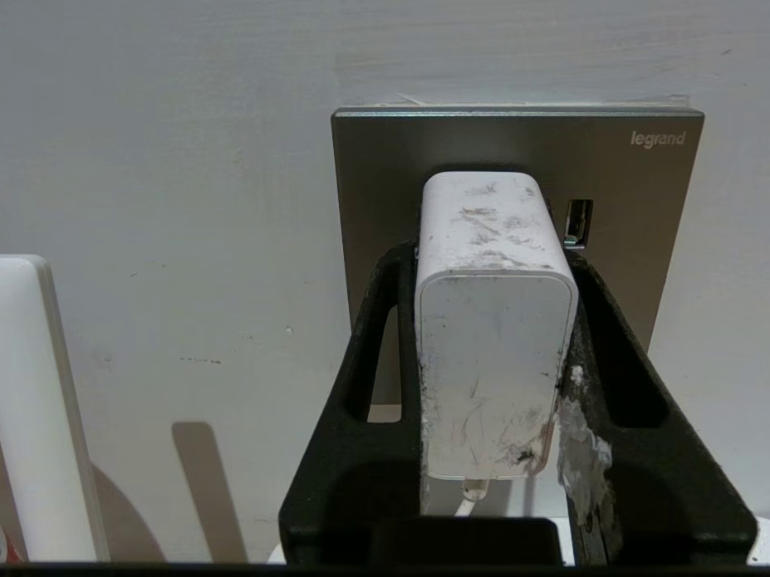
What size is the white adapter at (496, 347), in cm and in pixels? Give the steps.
Physical size ≈ 7.0 cm
Opposite edges: (496, 172), (496, 478)
Size in pixels = 478 − 172 = 306 px
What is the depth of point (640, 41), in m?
0.127
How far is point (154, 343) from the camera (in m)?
0.167
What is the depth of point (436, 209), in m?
0.114
